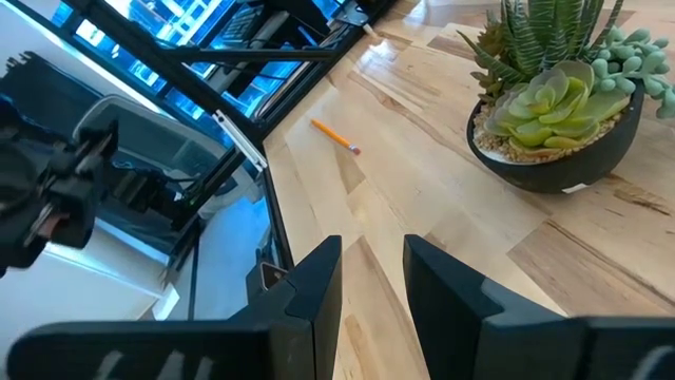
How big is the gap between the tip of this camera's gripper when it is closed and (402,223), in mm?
227

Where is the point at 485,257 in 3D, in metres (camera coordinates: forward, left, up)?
(0.256, -0.107, -0.050)

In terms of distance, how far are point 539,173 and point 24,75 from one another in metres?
3.912

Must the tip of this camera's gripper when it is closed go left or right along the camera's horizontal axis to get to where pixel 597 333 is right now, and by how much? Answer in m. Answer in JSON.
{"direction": "right", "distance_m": 0.016}

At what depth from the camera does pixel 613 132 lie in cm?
18.8

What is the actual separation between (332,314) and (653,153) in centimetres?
25.1

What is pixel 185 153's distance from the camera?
1.680 metres

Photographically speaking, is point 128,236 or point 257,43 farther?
point 128,236

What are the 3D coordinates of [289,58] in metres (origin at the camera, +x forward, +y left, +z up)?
(0.658, 0.105, 0.255)

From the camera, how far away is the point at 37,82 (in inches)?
112.05

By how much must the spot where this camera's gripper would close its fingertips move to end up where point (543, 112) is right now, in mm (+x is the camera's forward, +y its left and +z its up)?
(88, -106, 64)

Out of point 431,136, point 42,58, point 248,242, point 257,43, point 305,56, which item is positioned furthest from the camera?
point 42,58

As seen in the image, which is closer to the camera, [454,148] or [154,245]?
[454,148]

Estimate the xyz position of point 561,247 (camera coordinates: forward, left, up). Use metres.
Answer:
(0.226, -0.145, -0.038)

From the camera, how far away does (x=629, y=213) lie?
0.210 m

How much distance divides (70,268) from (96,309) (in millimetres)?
467

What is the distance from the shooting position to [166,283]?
3041mm

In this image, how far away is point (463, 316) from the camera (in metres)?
0.066

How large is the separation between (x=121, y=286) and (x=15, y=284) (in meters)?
0.657

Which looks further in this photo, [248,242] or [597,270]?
[248,242]

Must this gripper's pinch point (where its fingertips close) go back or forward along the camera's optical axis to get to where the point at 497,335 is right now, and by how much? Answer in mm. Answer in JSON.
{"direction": "back", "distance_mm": 55}

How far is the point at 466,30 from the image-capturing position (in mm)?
442

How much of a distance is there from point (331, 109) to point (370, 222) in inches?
11.20

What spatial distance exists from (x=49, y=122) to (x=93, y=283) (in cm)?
136.9

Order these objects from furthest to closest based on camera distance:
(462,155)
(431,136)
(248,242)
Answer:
(248,242)
(431,136)
(462,155)

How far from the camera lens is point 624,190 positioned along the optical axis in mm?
218

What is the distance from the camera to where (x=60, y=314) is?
2696 millimetres
